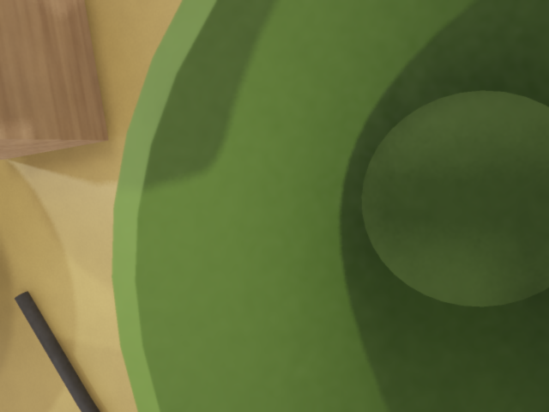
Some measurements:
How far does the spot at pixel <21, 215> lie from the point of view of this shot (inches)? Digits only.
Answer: 6
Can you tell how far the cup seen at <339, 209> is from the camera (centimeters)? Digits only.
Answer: 10
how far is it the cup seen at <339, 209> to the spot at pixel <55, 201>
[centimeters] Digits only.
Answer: 12
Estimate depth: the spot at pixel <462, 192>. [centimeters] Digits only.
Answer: 10
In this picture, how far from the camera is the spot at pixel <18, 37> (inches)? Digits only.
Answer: 4
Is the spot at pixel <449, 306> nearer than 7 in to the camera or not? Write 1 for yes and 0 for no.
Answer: 1
